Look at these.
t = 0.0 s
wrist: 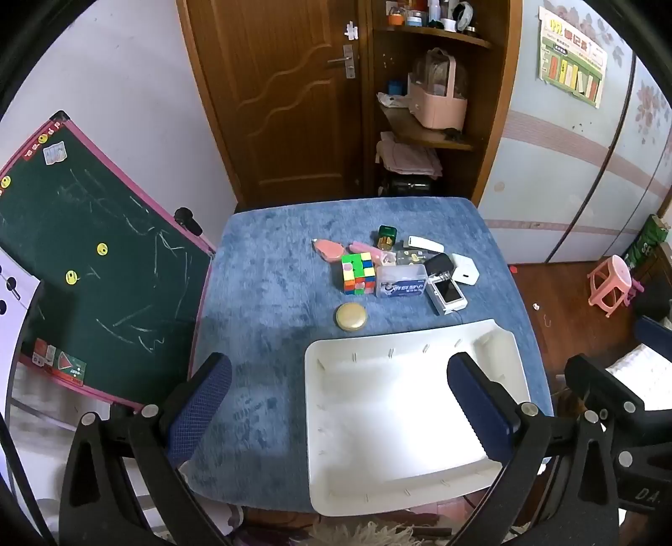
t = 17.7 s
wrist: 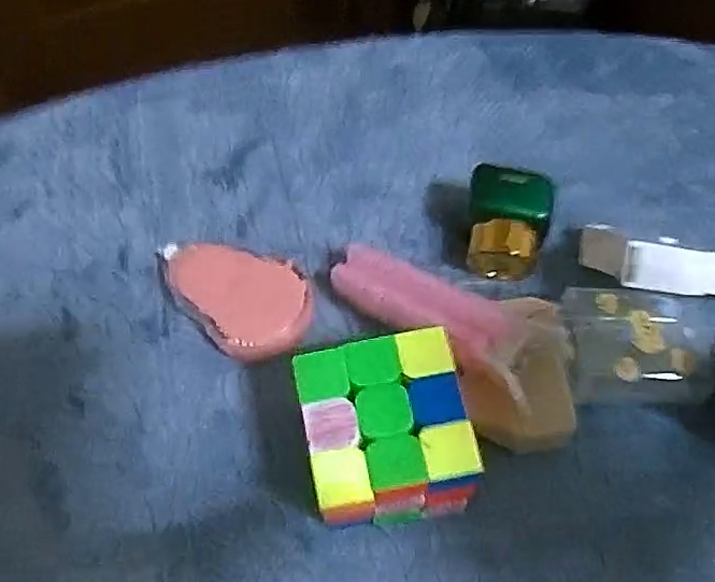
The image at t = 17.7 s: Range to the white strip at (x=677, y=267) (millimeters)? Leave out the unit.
249
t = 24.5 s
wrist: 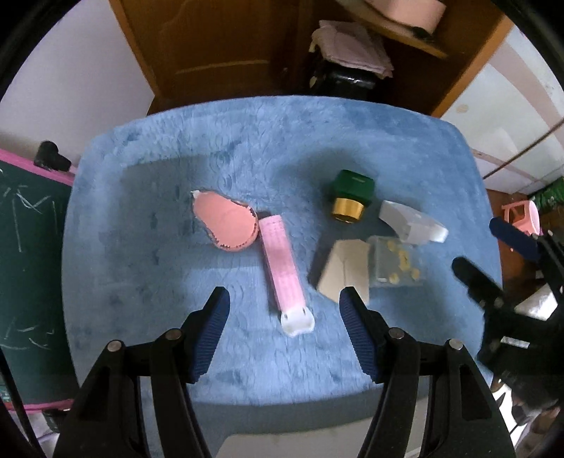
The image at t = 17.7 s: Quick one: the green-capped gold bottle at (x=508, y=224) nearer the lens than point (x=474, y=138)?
Yes.
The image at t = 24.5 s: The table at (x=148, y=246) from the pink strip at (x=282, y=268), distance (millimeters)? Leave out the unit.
143
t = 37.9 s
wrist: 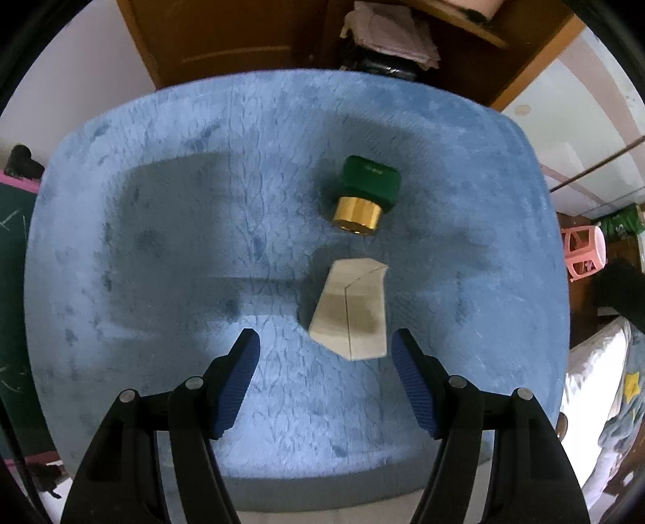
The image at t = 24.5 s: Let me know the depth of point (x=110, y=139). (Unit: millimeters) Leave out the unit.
224
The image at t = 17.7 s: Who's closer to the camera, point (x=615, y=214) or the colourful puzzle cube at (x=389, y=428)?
colourful puzzle cube at (x=389, y=428)
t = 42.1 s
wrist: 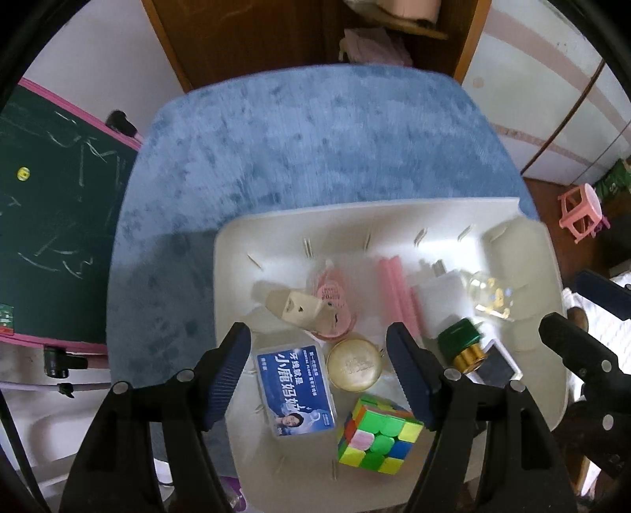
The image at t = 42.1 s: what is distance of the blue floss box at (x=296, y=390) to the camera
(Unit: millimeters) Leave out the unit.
184
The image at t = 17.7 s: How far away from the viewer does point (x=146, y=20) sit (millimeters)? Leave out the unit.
1235
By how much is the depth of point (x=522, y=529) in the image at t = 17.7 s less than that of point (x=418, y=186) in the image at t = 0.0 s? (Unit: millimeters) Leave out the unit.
860
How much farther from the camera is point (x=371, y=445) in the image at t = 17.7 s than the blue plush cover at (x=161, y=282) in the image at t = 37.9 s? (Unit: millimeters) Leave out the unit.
58
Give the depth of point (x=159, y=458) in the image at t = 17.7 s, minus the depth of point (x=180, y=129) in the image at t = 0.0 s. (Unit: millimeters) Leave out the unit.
-618
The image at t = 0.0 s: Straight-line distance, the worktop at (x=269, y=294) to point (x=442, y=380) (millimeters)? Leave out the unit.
351
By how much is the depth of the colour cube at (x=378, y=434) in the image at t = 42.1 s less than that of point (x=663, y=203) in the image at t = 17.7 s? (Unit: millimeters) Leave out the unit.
163
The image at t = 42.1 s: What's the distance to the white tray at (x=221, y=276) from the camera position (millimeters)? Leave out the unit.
170
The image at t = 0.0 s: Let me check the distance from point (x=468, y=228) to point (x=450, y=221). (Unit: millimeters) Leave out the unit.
47
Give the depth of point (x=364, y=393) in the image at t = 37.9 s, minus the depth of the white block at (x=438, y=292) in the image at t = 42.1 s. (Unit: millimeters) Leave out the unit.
-52
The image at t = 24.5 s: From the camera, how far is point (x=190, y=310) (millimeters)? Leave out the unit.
187
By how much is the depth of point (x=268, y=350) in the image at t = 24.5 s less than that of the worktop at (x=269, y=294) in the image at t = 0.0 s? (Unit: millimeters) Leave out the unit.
307
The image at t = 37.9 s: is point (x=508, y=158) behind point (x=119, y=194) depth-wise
Yes.
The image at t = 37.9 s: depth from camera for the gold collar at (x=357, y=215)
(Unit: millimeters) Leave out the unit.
145
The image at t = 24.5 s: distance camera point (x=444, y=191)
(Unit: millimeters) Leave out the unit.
224
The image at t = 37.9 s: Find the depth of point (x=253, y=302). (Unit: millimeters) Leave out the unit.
154
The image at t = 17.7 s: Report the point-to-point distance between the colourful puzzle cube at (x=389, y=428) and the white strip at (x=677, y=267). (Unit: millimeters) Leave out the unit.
139
